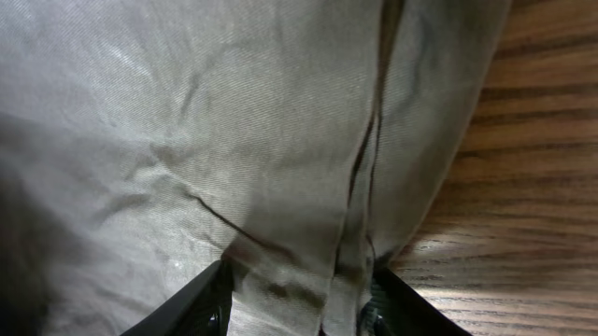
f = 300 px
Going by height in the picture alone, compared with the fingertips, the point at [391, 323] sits lower.
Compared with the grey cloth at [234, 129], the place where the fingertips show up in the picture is lower.
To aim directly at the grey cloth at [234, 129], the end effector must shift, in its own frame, up.
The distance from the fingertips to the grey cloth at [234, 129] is 5.0 cm.
